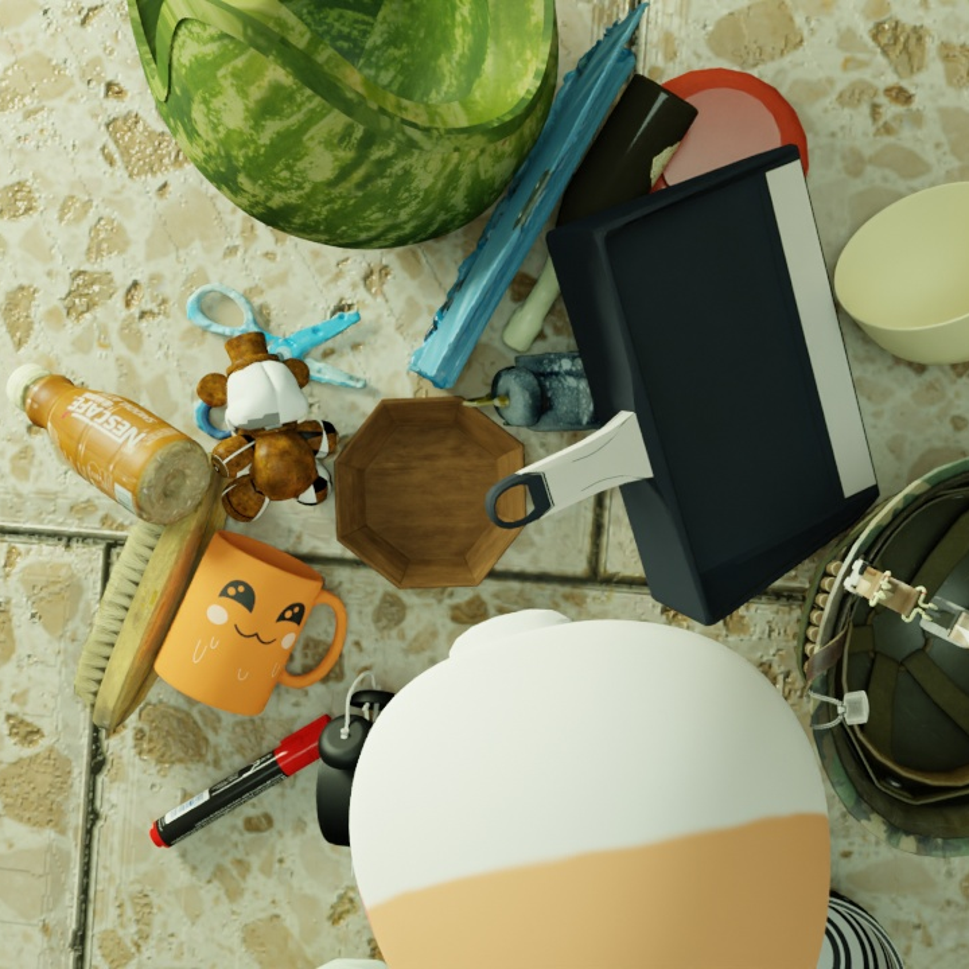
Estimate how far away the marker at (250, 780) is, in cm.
83.3
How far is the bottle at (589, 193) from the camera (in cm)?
77.7
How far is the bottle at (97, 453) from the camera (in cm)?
79.8
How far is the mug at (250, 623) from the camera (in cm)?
80.9
